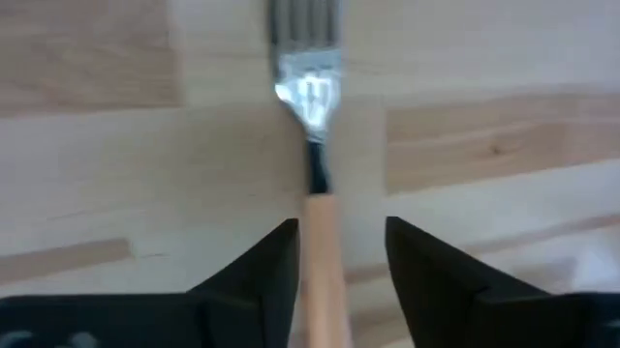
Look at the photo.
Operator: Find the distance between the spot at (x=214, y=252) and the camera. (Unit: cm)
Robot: Roughly 11.0 centimeters.
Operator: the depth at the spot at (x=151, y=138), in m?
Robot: Roughly 0.093 meters.
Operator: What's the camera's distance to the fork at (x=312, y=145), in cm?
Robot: Roughly 10.7 centimeters.
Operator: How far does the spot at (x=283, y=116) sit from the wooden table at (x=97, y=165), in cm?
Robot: Roughly 5.7 centimeters.
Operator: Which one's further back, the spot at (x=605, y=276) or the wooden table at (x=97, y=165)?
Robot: The spot at (x=605, y=276).
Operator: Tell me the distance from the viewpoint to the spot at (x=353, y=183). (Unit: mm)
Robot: Roughly 117 millimeters.
